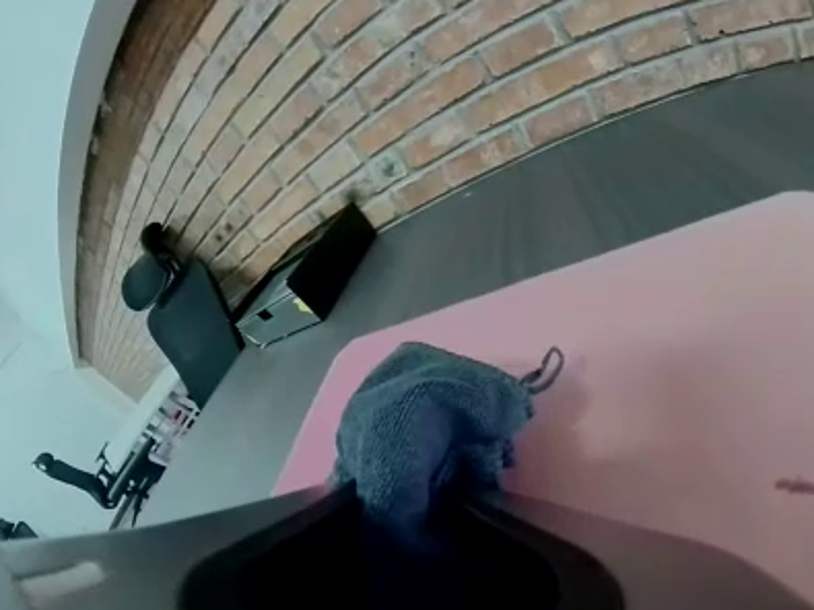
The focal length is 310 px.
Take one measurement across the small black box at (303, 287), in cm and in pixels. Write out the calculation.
True size ≈ 30.0 cm
Endpoints: (251, 341), (367, 224)
Size in pixels = √((367 - 251)² + (341 - 224)²) = 165 px
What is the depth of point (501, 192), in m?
0.387
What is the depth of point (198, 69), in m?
0.419
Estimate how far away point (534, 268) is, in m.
0.242
